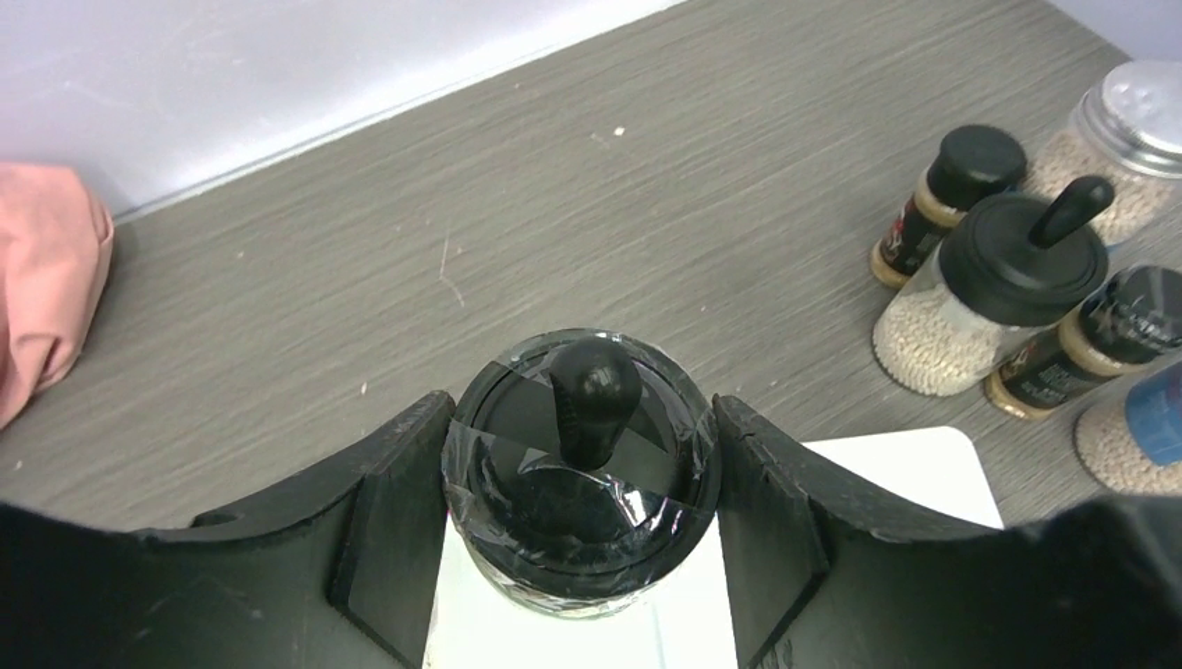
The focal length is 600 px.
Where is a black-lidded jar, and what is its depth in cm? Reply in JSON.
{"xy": [979, 166], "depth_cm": 29.6}
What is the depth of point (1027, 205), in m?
0.278
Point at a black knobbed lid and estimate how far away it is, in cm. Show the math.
Position in the image: (1023, 257)
Endpoints: (1019, 194), (1046, 324)
Apparent size = √((1046 - 1019)² + (324 - 194)²) = 133 px
Actual size ≈ 6.2 cm
Depth = focal length × actual size / apparent size = 600 × 6.2 / 133 = 28.0 cm
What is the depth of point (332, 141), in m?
0.460
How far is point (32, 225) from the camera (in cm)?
34.7
